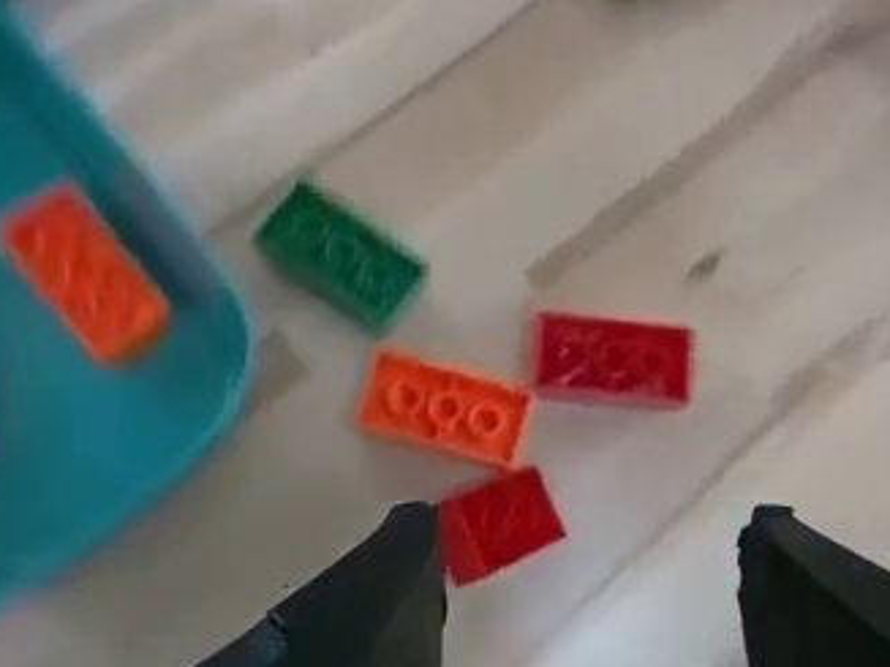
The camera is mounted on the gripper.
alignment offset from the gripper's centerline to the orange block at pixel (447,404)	Left: 1 inch and down: 3 inches.
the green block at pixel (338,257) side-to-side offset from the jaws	Left: 3 inches.
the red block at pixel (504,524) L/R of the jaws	Left.
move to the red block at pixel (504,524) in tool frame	Go 1 inch left, 4 inches down and 8 inches forward.
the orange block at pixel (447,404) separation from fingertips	9 inches.
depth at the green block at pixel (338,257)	14 inches.
